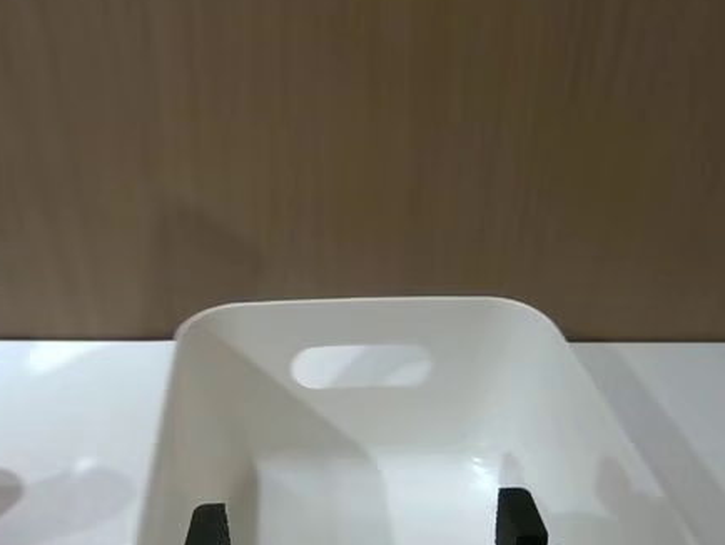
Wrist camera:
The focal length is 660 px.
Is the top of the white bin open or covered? Open
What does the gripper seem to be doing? It seems to be held over the white bin, perhaps to put something in or take something out.
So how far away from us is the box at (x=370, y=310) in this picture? The distance from the camera to the box at (x=370, y=310) is 14.1 in.
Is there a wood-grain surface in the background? Yes, there is.
